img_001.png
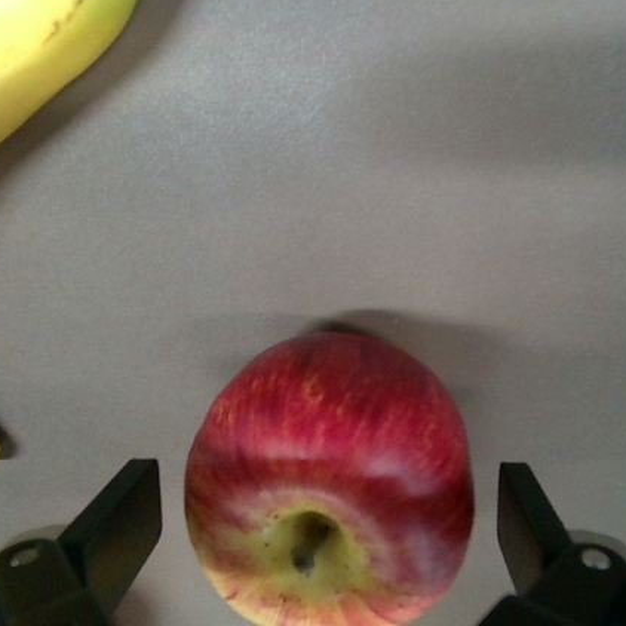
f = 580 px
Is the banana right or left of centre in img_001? left
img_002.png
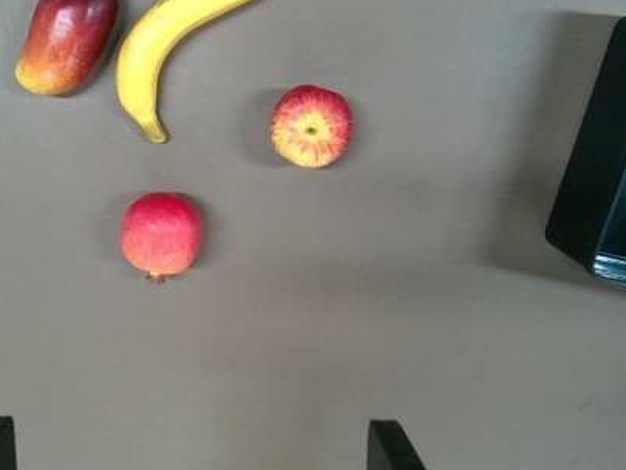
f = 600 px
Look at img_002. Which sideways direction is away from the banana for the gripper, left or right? right
